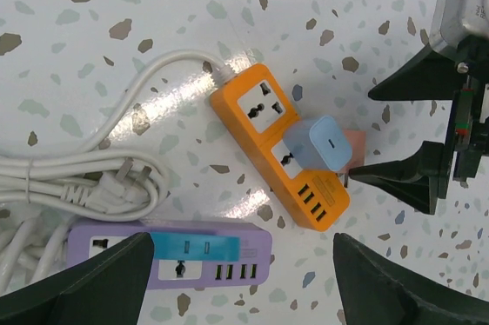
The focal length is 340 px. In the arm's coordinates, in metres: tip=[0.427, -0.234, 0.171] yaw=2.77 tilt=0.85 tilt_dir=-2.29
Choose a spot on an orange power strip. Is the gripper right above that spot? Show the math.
Orange power strip: at (251, 105)
Spot straight below the gripper: (182, 201)
Offset right in the image ≈ 0.050 m
Offset up in the image ≈ 0.080 m
Image right, in the arm's axes = (cos(yaw), sin(yaw)) = (cos(2.77), sin(2.77)) = (-0.932, 0.363)
Image up, in the arm's axes = (-sin(yaw), cos(yaw)) = (-0.363, -0.932)
Move = offset right · image right + offset up · image up = 0.050 · (-0.932, 0.363) + 0.080 · (-0.363, -0.932) = (-0.076, -0.056) m
Goal = tip + move = (0.427, -0.234) + (-0.076, -0.056) = (0.351, -0.290) m
Length of the move = √((-0.076)² + (-0.056)²) = 0.094 m
Lined up (within 0.02 m)? 0.094 ≥ 0.02, so no
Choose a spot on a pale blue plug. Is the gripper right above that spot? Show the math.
Pale blue plug: at (316, 141)
Spot straight below the gripper: (182, 201)
Offset right in the image ≈ 0.088 m
Offset up in the image ≈ 0.050 m
Image right, in the arm's axes = (cos(yaw), sin(yaw)) = (cos(2.77), sin(2.77)) = (-0.932, 0.363)
Image up, in the arm's axes = (-sin(yaw), cos(yaw)) = (-0.363, -0.932)
Move = offset right · image right + offset up · image up = 0.088 · (-0.932, 0.363) + 0.050 · (-0.363, -0.932) = (-0.100, -0.015) m
Goal = tip + move = (0.427, -0.234) + (-0.100, -0.015) = (0.327, -0.249) m
Length of the move = √((-0.100)² + (-0.015)²) = 0.101 m
Lined up (within 0.02 m)? 0.101 ≥ 0.02, so no
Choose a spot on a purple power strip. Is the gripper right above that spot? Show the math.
Purple power strip: at (215, 275)
Spot straight below the gripper: (182, 201)
Offset right in the image ≈ 0.021 m
Offset up in the image ≈ -0.058 m
Image right, in the arm's axes = (cos(yaw), sin(yaw)) = (cos(2.77), sin(2.77)) = (-0.932, 0.363)
Image up, in the arm's axes = (-sin(yaw), cos(yaw)) = (-0.363, -0.932)
Move = offset right · image right + offset up · image up = 0.021 · (-0.932, 0.363) + (-0.058) · (-0.363, -0.932) = (0.001, 0.062) m
Goal = tip + move = (0.427, -0.234) + (0.001, 0.062) = (0.428, -0.172) m
Length of the move = √(0.001² + 0.062²) = 0.062 m
Lined up (within 0.02 m)? 0.062 ≥ 0.02, so no
